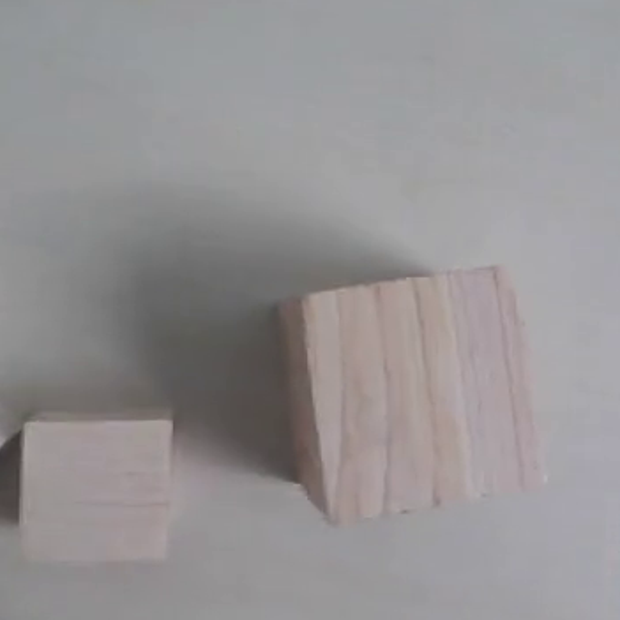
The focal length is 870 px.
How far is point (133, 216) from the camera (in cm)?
28.5
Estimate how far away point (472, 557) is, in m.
0.296
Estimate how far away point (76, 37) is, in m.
0.286
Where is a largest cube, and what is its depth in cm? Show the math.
Position in the image: (408, 378)
Edges: (393, 281), (426, 508)
Span in the image = √((426 − 393)² + (508 − 281)²) = 229 px
True span ≈ 6.0 cm
Distance = focal length × true span / span in the image = 870 × 6.0 / 229 = 22.8 cm
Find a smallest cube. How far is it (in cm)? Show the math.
Position in the image: (94, 470)
Edges: (22, 487), (170, 487)
Span in the image = 170 − 22 = 148 px
True span ≈ 4.0 cm
Distance = focal length × true span / span in the image = 870 × 4.0 / 148 = 23.5 cm
